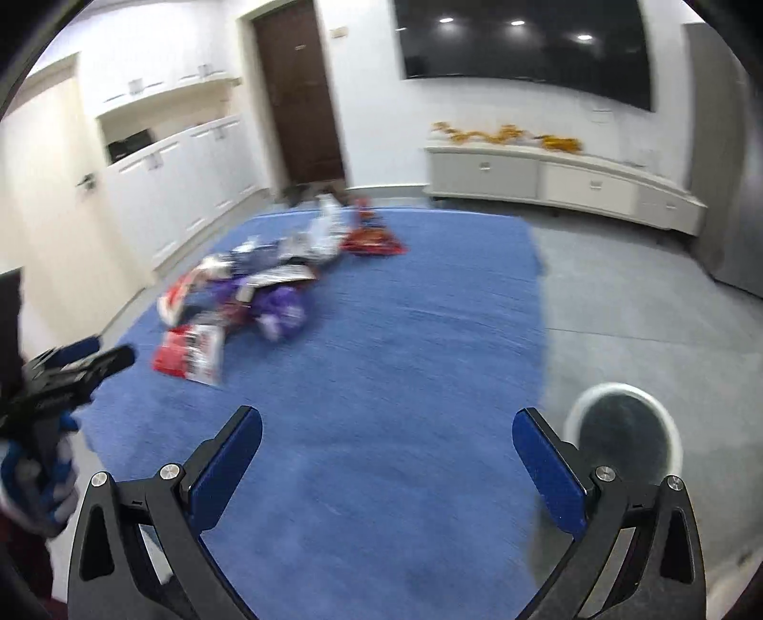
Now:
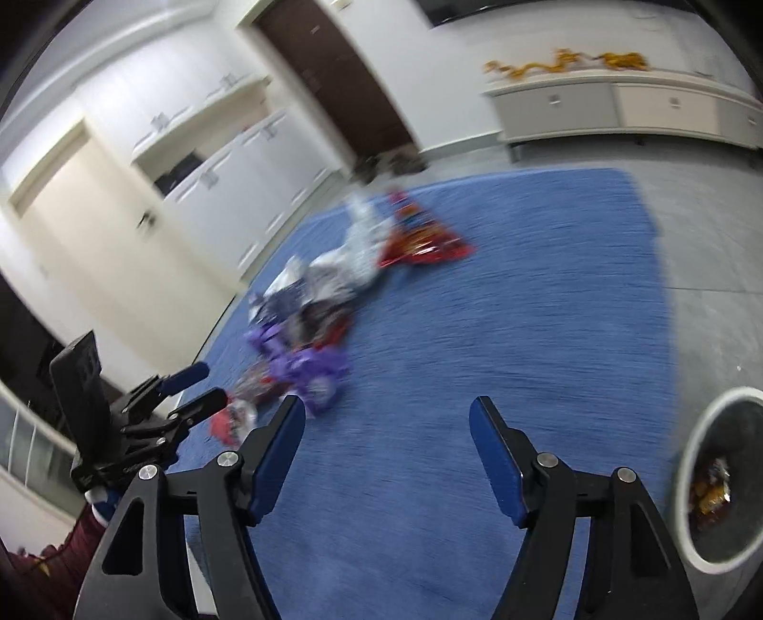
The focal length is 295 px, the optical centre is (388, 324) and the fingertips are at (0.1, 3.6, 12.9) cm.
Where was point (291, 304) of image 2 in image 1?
[266, 258]
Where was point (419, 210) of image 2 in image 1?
[374, 216]
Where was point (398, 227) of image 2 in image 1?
[356, 224]
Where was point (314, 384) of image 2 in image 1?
[289, 310]
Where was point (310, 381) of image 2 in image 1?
[286, 307]
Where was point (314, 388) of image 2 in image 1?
[289, 313]
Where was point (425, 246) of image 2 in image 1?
[375, 241]
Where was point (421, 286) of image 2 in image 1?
[365, 269]
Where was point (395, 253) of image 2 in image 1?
[351, 242]
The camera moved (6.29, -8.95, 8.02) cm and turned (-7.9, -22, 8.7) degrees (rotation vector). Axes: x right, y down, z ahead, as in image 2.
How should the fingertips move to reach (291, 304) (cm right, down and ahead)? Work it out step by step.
Match in image 1: (266, 258)
Lens distortion: too large to triangulate
Depth ≈ 28.3 cm
Right of the camera ≈ -9.7 cm
Down from the camera ≈ -1.9 cm
Offset = (right, down, depth) - fingertips = (-9.7, -1.9, 28.3) - (0.1, 3.6, 12.9) = (-9.8, -5.5, 15.4) cm
Is that point where the fingertips would close? no
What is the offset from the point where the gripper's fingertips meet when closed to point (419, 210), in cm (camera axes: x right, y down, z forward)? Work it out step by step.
Match in image 1: (374, 216)
Lens distortion: too large to triangulate
Depth ≈ 27.2 cm
Right of the camera ≈ 3.1 cm
Down from the camera ≈ -11.2 cm
Offset = (right, down, depth) - fingertips = (3.1, -11.2, 27.2) - (0.1, 3.6, 12.9) = (3.0, -14.8, 14.3) cm
Is that point where the fingertips would close? no
